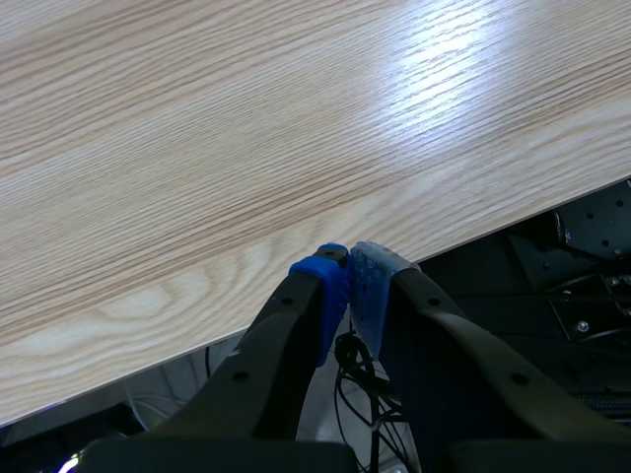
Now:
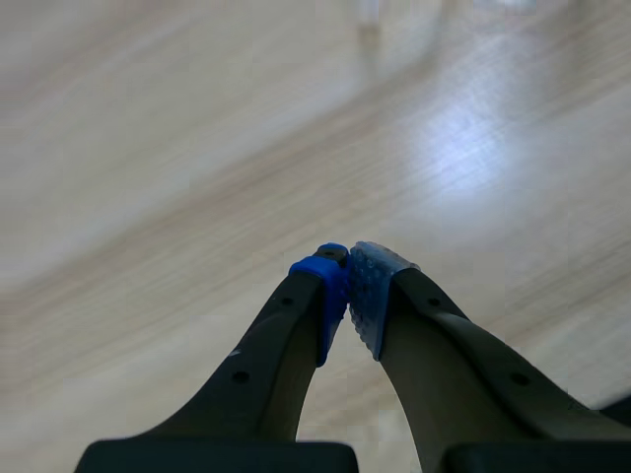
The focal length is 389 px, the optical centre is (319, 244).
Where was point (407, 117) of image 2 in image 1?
out of view
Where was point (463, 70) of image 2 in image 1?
out of view
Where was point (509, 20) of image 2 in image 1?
out of view
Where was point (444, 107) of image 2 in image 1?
out of view
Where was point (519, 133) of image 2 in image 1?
out of view
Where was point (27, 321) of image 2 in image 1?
out of view
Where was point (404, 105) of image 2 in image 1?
out of view
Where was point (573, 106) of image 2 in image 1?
out of view
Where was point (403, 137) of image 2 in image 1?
out of view
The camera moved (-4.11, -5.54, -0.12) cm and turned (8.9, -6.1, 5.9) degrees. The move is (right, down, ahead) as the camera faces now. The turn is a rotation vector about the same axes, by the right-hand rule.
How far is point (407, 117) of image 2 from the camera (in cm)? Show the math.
In image 1: out of view, so can't triangulate
Depth by eye ≈ 23.0 cm
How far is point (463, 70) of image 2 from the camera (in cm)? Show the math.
In image 1: out of view, so can't triangulate
Depth by eye ≈ 23.1 cm
